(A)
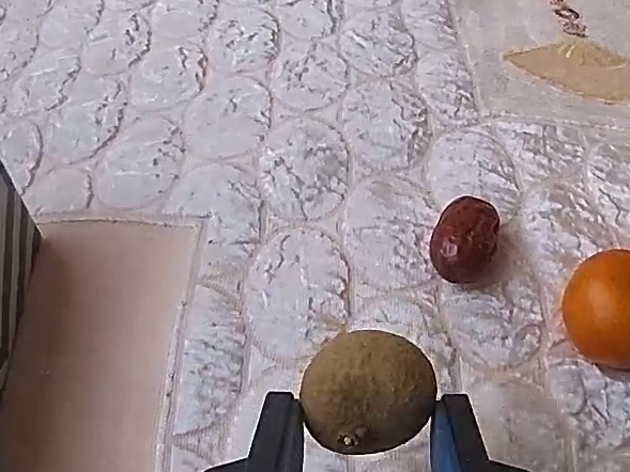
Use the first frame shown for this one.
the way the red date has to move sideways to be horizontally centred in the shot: left.
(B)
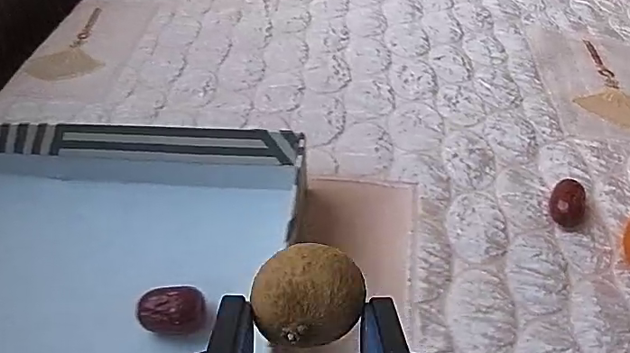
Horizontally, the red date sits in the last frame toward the left.
